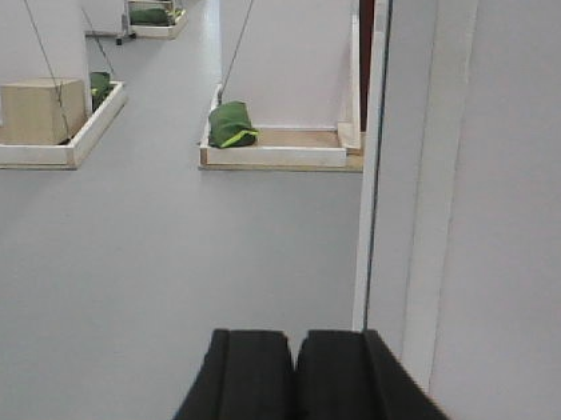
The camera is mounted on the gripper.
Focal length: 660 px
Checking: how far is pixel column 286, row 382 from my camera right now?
Roughly 3.8 inches from the viewpoint.

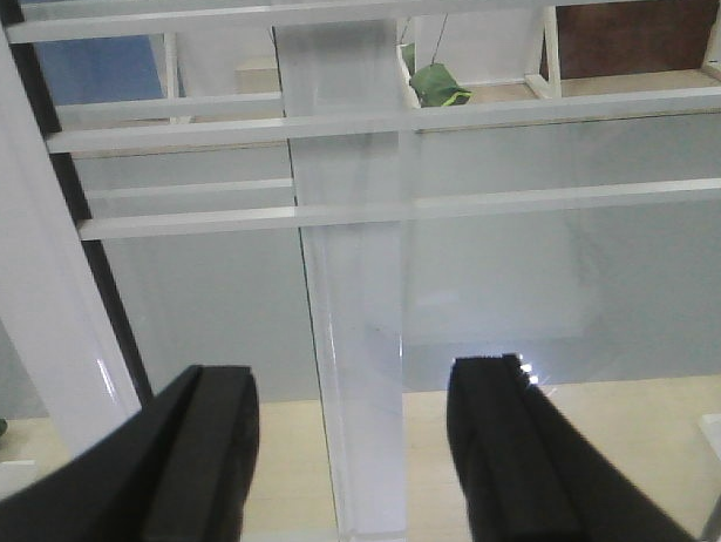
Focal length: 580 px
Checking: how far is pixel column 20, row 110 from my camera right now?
Roughly 14.3 inches from the viewpoint.

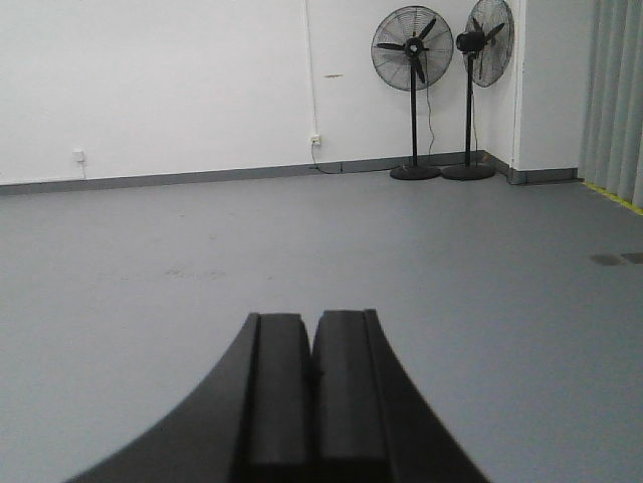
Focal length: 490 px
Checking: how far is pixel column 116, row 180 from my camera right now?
Roughly 169.0 inches from the viewpoint.

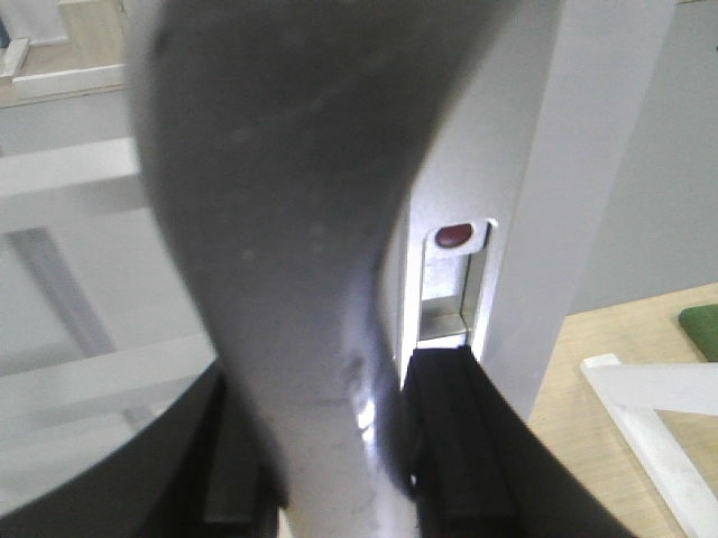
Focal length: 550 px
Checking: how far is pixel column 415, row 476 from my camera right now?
Roughly 3.8 inches from the viewpoint.

